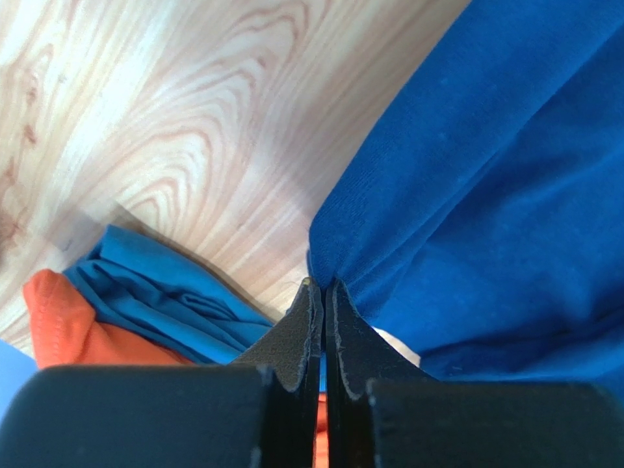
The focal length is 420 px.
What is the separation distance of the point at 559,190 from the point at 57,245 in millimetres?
264

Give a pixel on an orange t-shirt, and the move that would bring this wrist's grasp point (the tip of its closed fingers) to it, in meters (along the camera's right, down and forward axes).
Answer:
[71,327], offset (-0.117, 0.023, 0.050)

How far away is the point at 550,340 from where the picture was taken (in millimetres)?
214

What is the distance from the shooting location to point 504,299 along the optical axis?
0.210 m

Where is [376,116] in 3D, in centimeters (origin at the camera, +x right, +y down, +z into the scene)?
(2.7, -4.9, 17.6)

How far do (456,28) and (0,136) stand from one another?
217 mm

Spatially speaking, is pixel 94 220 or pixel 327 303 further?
pixel 94 220

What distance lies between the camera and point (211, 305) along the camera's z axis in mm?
235

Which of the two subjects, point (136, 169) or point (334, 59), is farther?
point (136, 169)

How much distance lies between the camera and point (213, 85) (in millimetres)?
181

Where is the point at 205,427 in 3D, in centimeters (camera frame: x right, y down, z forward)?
(-0.8, 1.4, 3.0)

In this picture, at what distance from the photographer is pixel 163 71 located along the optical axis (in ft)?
0.595

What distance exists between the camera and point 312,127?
0.183m

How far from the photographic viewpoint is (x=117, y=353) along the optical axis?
203 millimetres

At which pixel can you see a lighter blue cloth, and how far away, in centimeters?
(164, 298), 22.6 centimeters

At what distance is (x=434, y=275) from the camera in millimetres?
210

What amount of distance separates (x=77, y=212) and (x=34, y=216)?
29 millimetres

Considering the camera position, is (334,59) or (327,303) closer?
(327,303)

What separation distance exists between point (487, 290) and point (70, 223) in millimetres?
227
